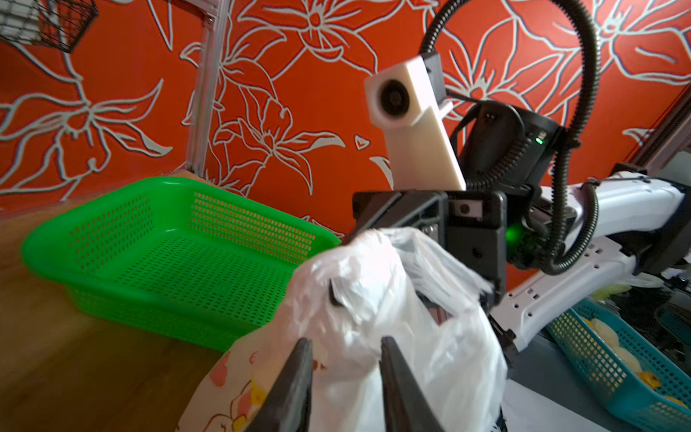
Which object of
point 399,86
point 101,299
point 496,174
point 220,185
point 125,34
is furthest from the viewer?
point 220,185

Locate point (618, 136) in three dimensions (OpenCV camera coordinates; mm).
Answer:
(578, -158, 510)

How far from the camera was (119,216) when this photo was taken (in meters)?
0.371

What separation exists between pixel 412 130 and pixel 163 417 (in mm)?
363

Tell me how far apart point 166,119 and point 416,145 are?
67.7 centimetres

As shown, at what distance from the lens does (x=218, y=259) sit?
469mm

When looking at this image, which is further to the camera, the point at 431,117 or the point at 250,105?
the point at 250,105

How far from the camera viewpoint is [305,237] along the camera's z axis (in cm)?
50.7

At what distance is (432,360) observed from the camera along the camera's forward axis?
100 millimetres

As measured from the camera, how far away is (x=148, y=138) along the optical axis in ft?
1.880

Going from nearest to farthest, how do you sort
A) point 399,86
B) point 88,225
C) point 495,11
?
point 399,86, point 88,225, point 495,11

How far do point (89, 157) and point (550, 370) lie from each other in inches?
41.80

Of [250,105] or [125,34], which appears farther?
[250,105]

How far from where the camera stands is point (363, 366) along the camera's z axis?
96mm

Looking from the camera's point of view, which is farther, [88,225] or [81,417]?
[88,225]

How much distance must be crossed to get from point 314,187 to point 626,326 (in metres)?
0.948

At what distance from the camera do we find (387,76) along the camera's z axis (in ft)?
0.445

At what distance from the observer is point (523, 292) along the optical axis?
1.280ft

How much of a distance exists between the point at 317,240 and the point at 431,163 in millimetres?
374

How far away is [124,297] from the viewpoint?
0.262m

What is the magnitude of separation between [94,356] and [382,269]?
14.74 inches

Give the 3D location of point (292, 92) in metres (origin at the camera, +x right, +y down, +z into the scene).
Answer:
(-0.136, -0.298, 0.627)

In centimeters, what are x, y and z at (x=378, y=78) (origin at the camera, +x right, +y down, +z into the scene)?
(1.9, -7.4, 14.0)
